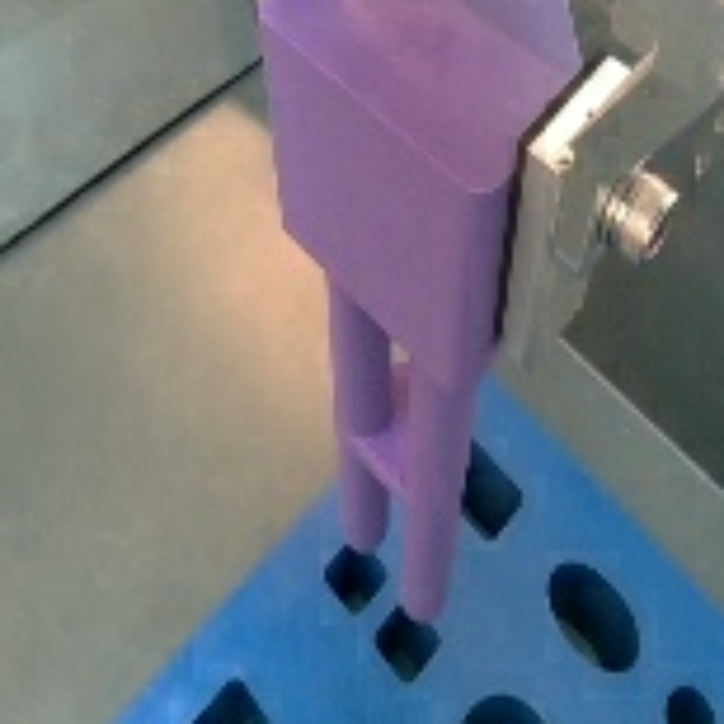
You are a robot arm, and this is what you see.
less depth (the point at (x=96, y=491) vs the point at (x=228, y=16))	The point at (x=96, y=491).
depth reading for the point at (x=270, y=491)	15.8 inches.
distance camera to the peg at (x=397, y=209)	4.8 inches.
